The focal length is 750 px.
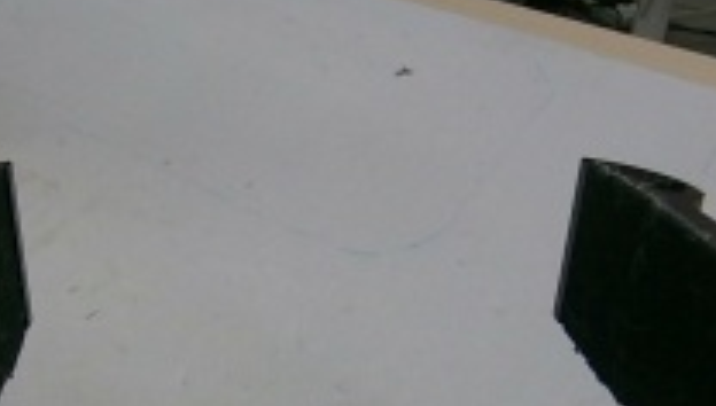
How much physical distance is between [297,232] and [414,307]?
5.4cm

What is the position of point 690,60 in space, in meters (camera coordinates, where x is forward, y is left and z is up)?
(0.411, -0.163, 0.071)

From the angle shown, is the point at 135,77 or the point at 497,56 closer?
the point at 135,77

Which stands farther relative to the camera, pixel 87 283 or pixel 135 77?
pixel 135 77

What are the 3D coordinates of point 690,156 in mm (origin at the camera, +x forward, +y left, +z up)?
(339, -135, 19)

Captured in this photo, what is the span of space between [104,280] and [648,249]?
0.197 m

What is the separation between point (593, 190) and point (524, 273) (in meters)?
0.166

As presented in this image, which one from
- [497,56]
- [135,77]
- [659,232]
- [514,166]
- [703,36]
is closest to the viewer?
[659,232]

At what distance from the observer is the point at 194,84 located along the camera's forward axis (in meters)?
0.358

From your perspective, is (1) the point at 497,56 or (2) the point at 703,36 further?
(2) the point at 703,36

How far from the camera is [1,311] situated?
0.309 feet

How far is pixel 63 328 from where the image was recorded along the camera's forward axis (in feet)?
0.759

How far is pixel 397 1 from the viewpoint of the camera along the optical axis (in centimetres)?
44.3

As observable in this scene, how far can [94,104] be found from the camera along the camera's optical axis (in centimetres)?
33.9

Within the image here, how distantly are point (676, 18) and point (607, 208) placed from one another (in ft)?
6.563

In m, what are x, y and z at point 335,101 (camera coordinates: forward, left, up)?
(0.354, 0.012, 0.047)

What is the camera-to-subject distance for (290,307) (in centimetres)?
24.9

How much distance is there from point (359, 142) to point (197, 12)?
0.153 metres

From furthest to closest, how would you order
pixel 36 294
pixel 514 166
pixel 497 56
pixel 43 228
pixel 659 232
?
pixel 497 56, pixel 514 166, pixel 43 228, pixel 36 294, pixel 659 232

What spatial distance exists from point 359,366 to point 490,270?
0.218 feet

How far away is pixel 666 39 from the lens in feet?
6.034

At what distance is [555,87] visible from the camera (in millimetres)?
376

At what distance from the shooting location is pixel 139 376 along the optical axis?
220mm
